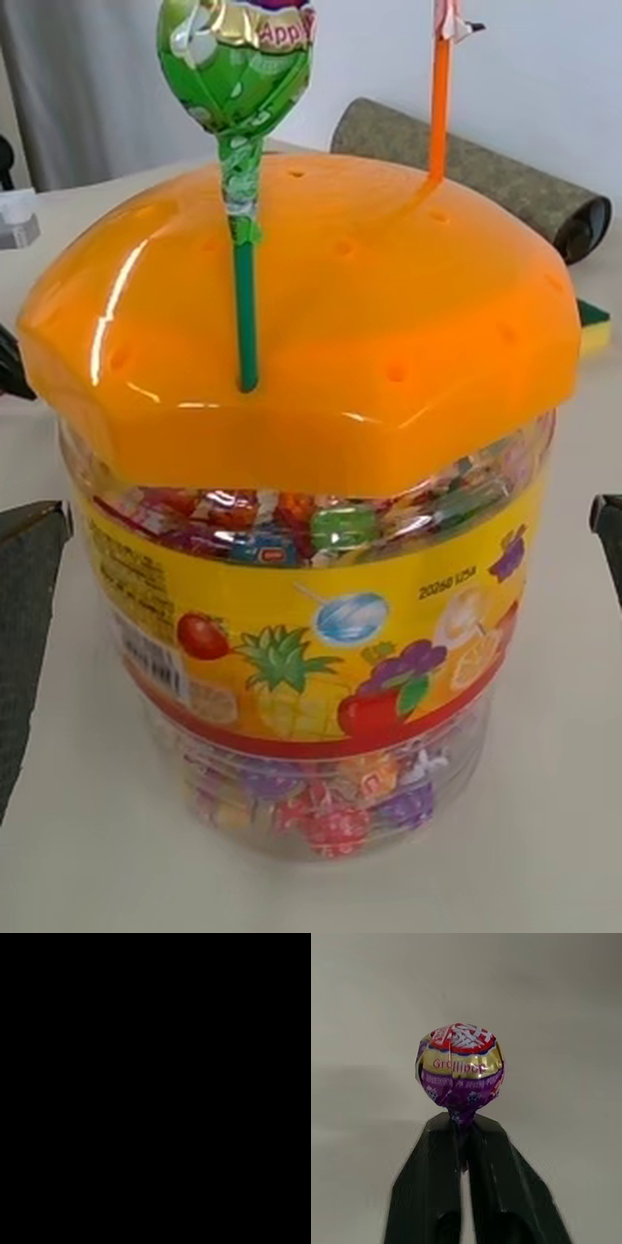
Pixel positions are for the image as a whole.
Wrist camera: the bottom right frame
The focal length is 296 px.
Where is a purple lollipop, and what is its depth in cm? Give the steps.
Location: (459, 1068)
Edge pixels: (431, 1032), (491, 1100)
Size in the image = √((491 - 431)² + (1100 - 1032)²) = 91 px
Real size ≈ 2.7 cm
Distance from the camera = focal length × real size / size in the image = 296 × 2.7 / 91 = 8.8 cm
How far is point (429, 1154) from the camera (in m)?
0.072
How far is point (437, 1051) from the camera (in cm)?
8.4
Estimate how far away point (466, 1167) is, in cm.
9.1
